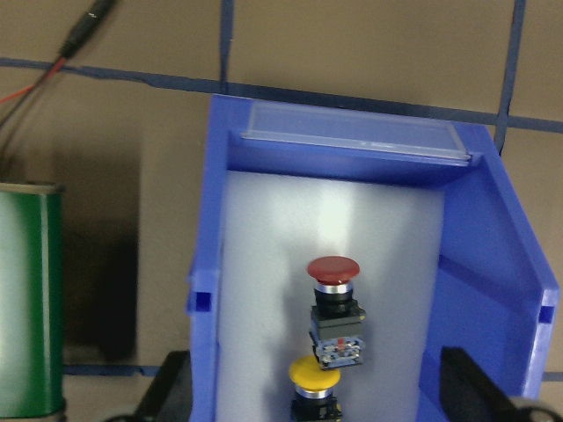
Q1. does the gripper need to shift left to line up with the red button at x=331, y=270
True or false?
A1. false

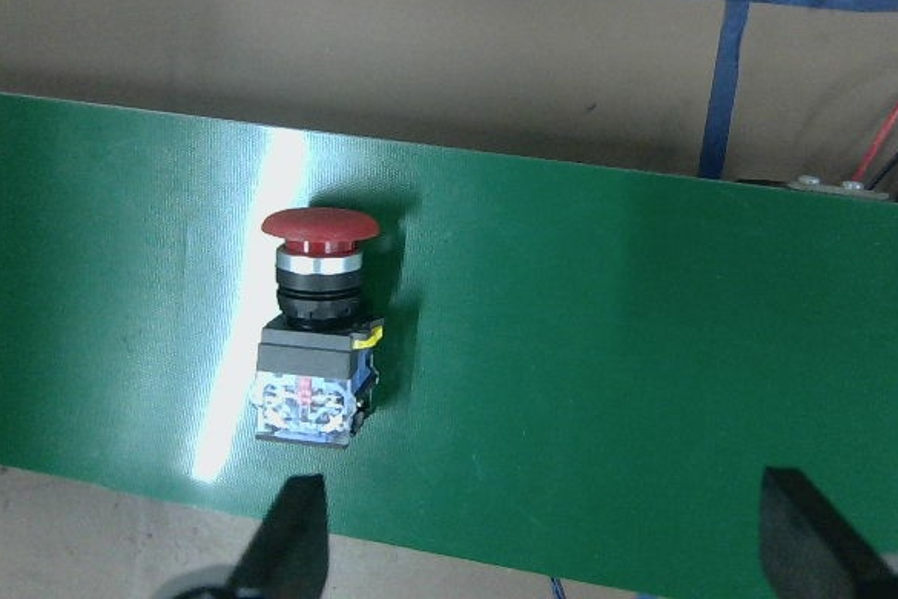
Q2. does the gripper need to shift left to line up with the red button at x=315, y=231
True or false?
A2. true

